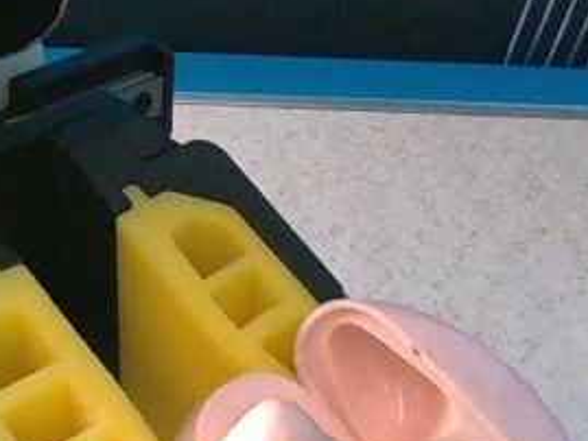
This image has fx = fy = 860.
Q1. Find the distance between the spot at pixel (510, 282) and the camera. Measure in millimeters.
A1. 538 millimeters

Q2. Between the spot at pixel (523, 210) and the spot at pixel (510, 282), how far is it? Measure in millimeters.
A2. 73 millimeters

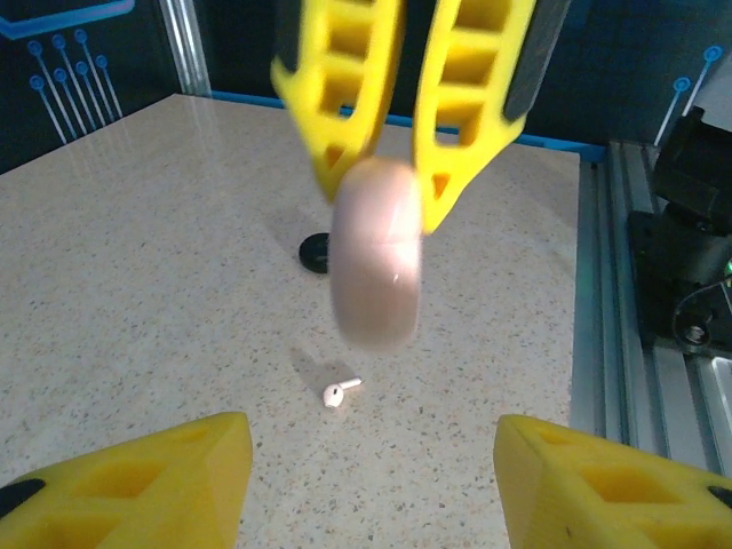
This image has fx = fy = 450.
Q3. Find the distance between the spot at pixel (187, 65) and the camera. Measure in millimeters.
A3. 809 millimeters

Q4. Between the spot at pixel (570, 50) and the spot at pixel (187, 65), how far is it? Measure in millimeters.
A4. 646 millimeters

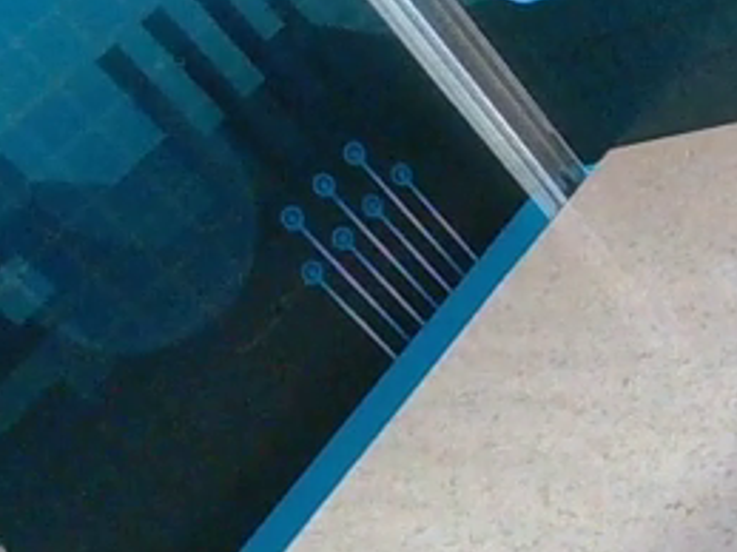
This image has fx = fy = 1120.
Q5. Find the distance between the spot at pixel (536, 547) and the camera. Measure in millimeters.
A5. 556 millimeters

Q6. Between the spot at pixel (485, 297) and the spot at pixel (246, 539), how far is it? Measure in millimeters.
A6. 256 millimeters

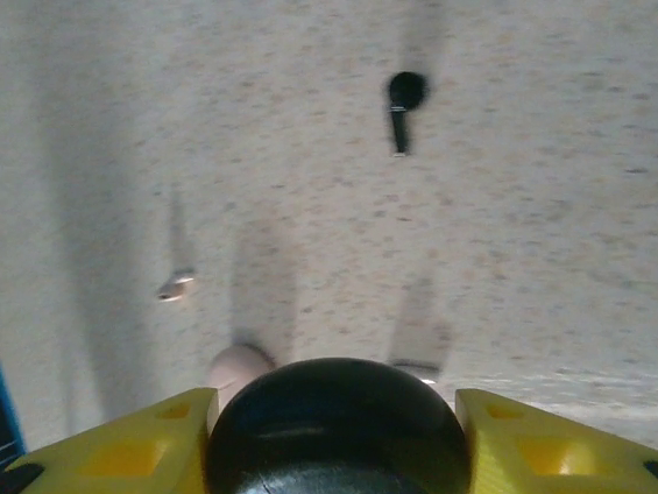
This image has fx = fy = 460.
Q7. Find the distance between the spot at pixel (401, 164) and the camera. Measure in millimeters.
A7. 193 millimeters

Q8. Between the spot at pixel (401, 164) and the spot at pixel (611, 337), how far is it? Measure in millimeters.
A8. 102 millimeters

